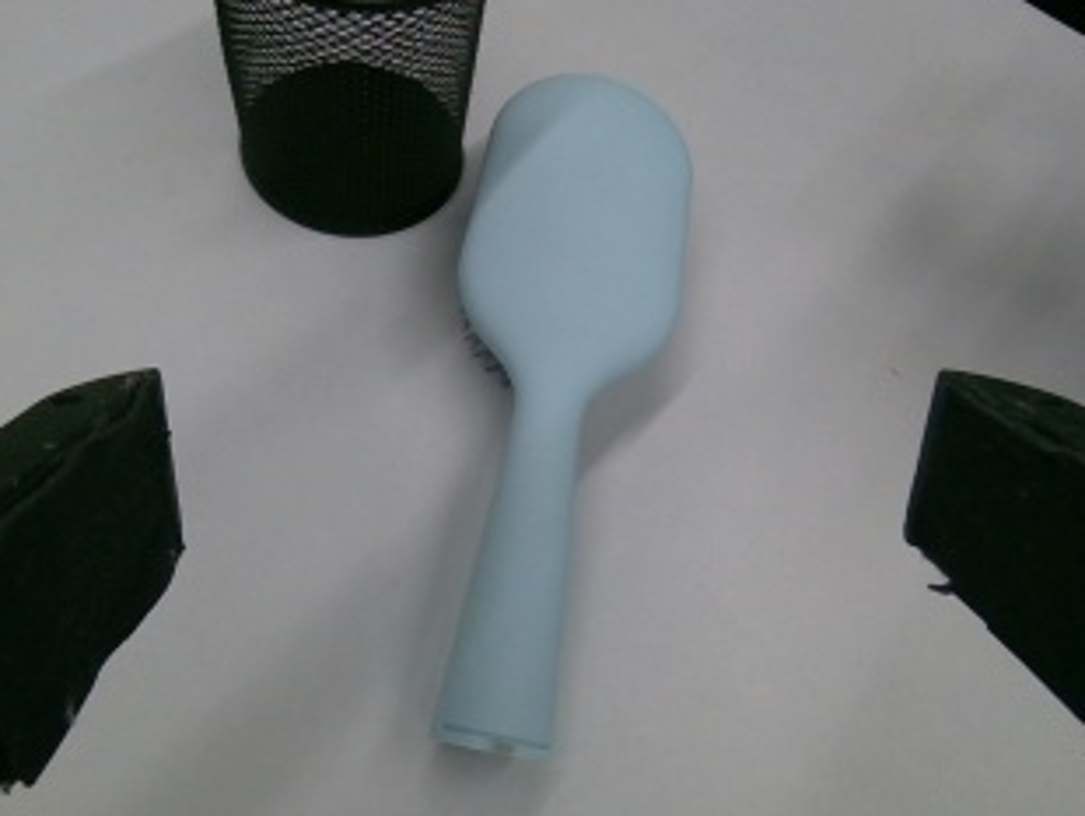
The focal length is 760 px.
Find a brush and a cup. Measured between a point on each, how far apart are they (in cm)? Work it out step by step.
Brush: pixel (575, 239), depth ≈ 23.5 cm
Cup: pixel (351, 96), depth ≈ 21.9 cm
Difference across the image ≈ 7.7 cm
Depth difference = 23.5 - 21.9 = 1.6 cm
Total distance = sqrt(difference across the image^2 + depth difference^2) = sqrt(7.7^2 + 1.6^2) = 7.9 cm
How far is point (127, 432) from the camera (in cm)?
7.3
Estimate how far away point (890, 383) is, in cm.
28.4
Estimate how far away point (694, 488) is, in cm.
25.1
